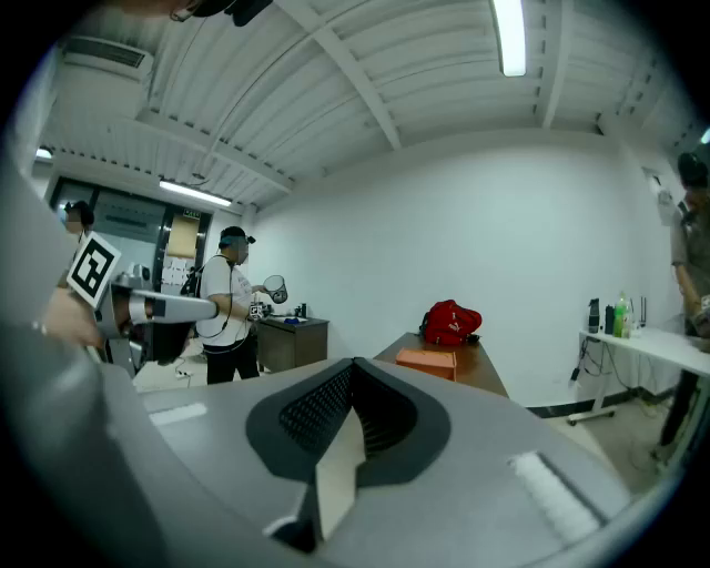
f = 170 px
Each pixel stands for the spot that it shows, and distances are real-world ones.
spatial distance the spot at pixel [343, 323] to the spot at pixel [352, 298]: 0.3 m
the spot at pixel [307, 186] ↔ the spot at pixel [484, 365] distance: 2.8 m
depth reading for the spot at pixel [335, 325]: 1.8 m
